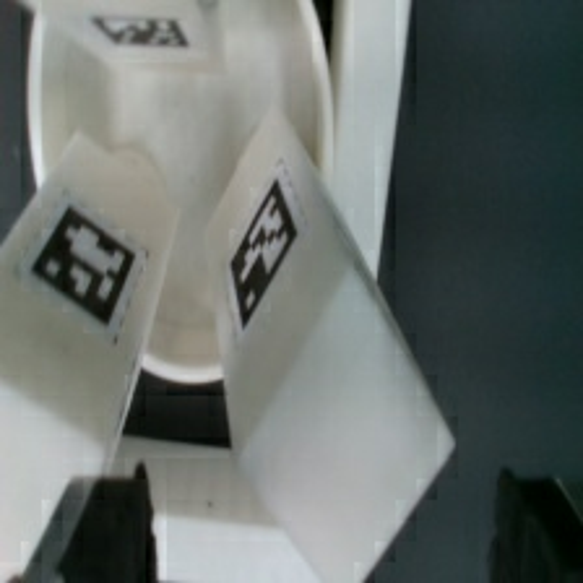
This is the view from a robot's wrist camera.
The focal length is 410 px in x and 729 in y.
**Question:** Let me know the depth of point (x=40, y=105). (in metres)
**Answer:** about 0.132 m

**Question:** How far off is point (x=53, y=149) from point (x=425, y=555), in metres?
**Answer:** about 0.208 m

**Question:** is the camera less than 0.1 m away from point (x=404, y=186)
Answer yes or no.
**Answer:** no

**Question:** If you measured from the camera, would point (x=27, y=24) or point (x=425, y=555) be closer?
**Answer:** point (x=27, y=24)

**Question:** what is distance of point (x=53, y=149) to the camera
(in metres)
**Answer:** about 0.140 m

